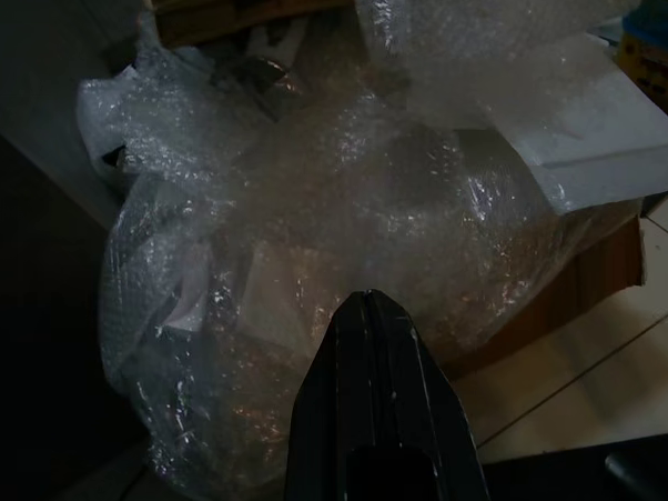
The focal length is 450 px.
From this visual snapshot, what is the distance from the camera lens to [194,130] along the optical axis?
374 mm

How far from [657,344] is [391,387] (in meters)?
0.78

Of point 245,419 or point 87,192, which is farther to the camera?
point 87,192

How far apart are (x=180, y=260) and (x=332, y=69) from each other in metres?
0.22

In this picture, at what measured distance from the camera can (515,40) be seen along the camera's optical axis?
36.0 cm

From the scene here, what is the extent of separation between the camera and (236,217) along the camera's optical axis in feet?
1.26

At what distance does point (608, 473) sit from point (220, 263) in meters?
0.59

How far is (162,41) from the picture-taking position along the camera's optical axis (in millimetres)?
338

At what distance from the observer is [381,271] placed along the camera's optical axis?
37.2 cm

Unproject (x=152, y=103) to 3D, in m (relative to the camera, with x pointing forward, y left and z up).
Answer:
(0.390, 0.161, 0.130)

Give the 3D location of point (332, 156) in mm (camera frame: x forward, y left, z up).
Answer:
(380, 1, 81)

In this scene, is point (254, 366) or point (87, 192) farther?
point (87, 192)

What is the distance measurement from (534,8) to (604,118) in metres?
0.13

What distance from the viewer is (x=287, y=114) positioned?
0.38m

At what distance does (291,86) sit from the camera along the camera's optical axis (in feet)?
1.20

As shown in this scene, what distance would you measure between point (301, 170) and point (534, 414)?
530 millimetres

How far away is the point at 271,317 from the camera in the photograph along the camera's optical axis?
0.37 metres

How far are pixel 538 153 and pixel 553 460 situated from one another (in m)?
0.47

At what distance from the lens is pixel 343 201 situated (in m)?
0.38

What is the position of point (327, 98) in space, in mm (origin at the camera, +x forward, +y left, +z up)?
(384, 5, 132)
